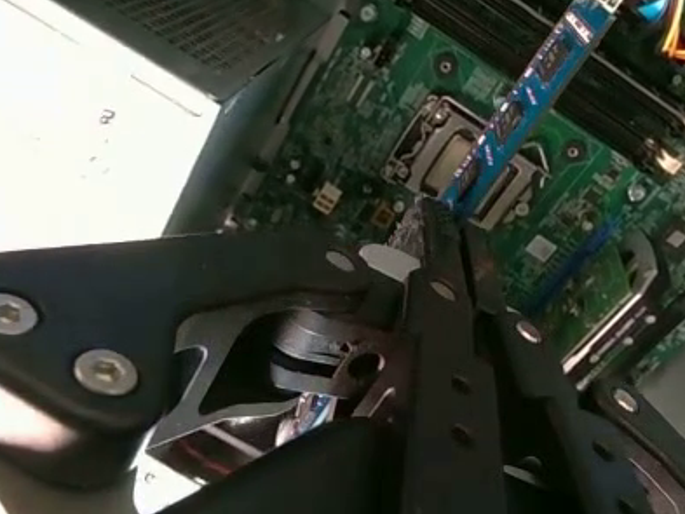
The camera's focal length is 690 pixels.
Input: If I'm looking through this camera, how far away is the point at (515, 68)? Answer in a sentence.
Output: In this image, the depth of the point at (515, 68) is roughly 12.5in.
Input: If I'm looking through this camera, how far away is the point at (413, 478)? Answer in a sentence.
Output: In this image, the depth of the point at (413, 478) is roughly 2.9in.
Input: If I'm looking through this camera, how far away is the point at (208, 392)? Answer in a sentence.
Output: In this image, the depth of the point at (208, 392) is roughly 4.2in.
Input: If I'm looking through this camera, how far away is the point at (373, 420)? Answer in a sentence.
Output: In this image, the depth of the point at (373, 420) is roughly 3.6in.
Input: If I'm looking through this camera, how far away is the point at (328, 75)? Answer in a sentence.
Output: In this image, the depth of the point at (328, 75) is roughly 13.6in.
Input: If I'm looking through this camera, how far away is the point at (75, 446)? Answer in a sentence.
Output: In this image, the depth of the point at (75, 446) is roughly 2.8in.
